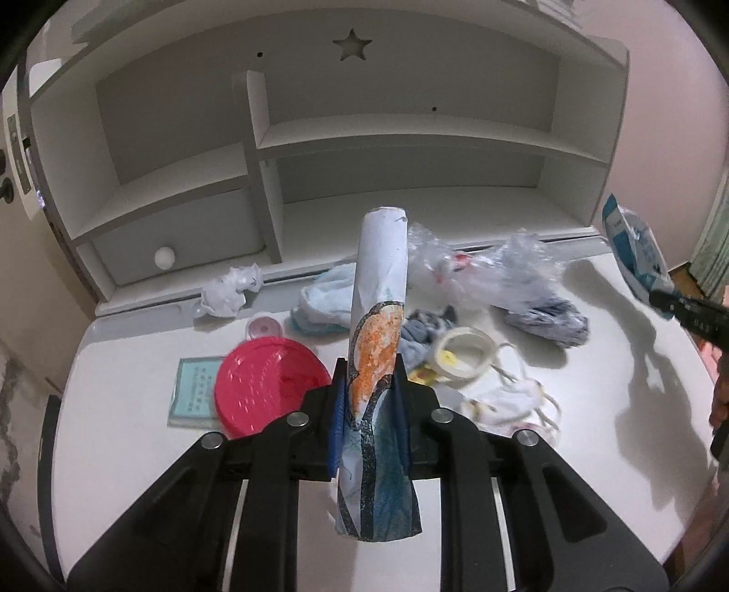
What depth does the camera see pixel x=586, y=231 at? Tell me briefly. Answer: 34.9 cm from the camera.
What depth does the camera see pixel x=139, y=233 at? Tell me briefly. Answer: 22.3 cm from the camera.
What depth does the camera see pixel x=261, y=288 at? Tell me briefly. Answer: 26.3 cm from the camera.
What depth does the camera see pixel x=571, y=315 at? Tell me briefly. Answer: 18.6 cm from the camera.
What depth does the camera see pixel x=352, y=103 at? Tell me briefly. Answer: 30.3 cm from the camera.
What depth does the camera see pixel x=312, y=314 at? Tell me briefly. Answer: 20.0 cm from the camera.
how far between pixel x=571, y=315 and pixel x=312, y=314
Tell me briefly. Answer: Just about 20.8 cm.
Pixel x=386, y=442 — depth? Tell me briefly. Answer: About 8.2 cm.
